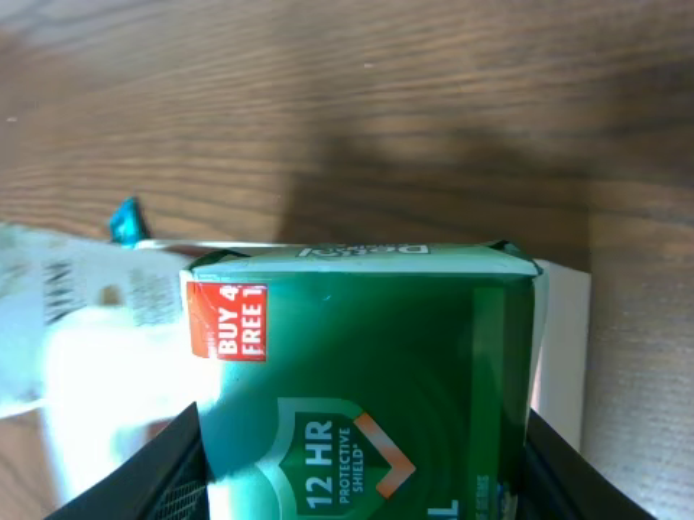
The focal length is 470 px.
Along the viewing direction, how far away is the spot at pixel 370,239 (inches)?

Approximately 10.3 inches

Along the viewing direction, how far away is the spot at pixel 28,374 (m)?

Approximately 0.152 meters

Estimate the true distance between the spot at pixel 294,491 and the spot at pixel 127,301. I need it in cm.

Approximately 13.3 centimeters

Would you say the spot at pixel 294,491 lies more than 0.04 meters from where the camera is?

Yes

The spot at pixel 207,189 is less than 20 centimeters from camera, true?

No

